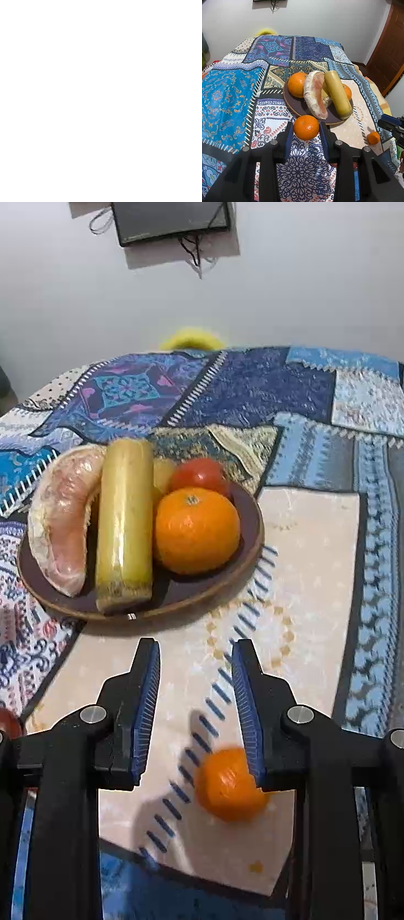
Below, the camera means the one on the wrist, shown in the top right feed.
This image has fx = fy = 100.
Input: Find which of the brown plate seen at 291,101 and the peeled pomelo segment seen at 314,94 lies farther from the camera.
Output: The brown plate is more distant.
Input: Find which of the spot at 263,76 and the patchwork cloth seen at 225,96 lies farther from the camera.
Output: The spot at 263,76 is more distant.
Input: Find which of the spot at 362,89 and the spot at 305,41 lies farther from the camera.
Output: The spot at 305,41 is more distant.
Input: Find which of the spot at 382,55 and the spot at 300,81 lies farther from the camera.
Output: The spot at 382,55 is more distant.
